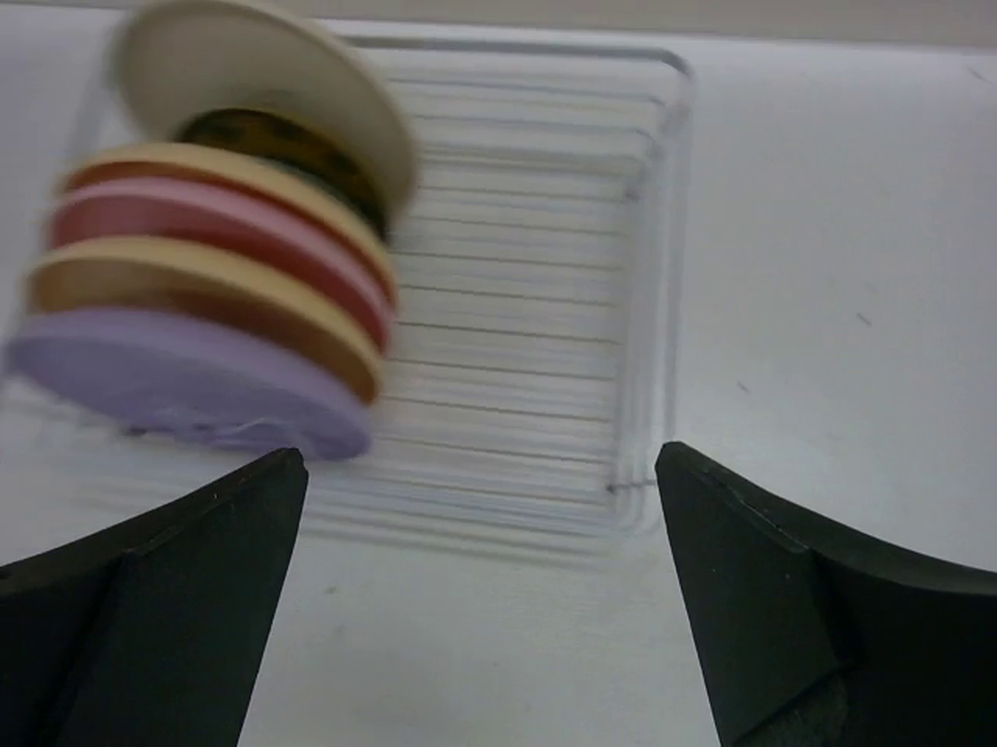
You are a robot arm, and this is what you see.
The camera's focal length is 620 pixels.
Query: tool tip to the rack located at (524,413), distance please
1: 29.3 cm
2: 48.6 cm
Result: 1
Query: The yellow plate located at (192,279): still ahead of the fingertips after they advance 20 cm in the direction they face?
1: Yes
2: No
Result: 2
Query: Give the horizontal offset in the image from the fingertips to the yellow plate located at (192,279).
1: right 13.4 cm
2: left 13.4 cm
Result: 2
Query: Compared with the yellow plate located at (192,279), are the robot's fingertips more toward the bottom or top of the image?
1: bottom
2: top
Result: 1
